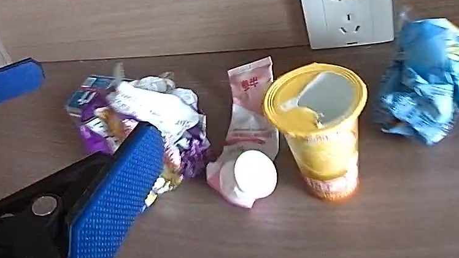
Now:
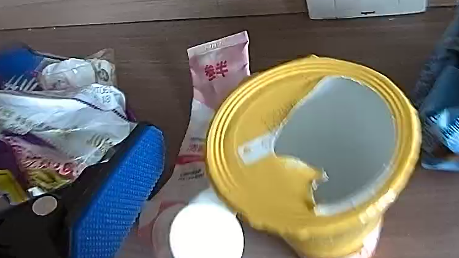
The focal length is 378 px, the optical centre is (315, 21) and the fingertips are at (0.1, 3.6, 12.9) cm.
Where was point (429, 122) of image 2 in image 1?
[382, 101]
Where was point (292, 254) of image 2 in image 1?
[304, 191]
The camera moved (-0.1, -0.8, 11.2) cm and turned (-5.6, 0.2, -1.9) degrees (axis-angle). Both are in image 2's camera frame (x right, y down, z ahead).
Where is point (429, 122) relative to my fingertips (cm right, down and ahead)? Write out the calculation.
In image 1: (382, 101)
Lens distortion: small
With the camera's turn undone = (382, 101) rotated by (5.6, -0.2, 1.9) degrees = (378, 65)
Shift in y = 65 - 122 = -57 px
Pixels from centre = 65 - 21 = 44 px
Depth = (focal length · move down - pixels from centre · move ahead) / shift = (378 · (-0.8) - 44 · 11.2) / (-57) = (-302.4 - 492.8) / (-57) = -795.2 / (-57) = 14.0 cm
Right of the camera ≈ 4.4 cm
Down from the camera ≈ 3.9 cm
From the fingertips = (right, down, depth) - fingertips = (4.4, 3.9, 14.0) - (0.1, 3.6, 12.9) = (4.3, 0.3, 1.1) cm
Between the fingers? maybe
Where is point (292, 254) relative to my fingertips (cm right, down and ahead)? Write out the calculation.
In image 1: (304, 191)
Lens distortion: too large to triangulate
Estimated depth ≈ 14.5 cm
Right of the camera ≈ -1.0 cm
Down from the camera ≈ 10.4 cm
From the fingertips = (right, down, depth) - fingertips = (-1.0, 10.4, 14.5) - (0.1, 3.6, 12.9) = (-1.1, 6.8, 1.6) cm
Between the fingers? no
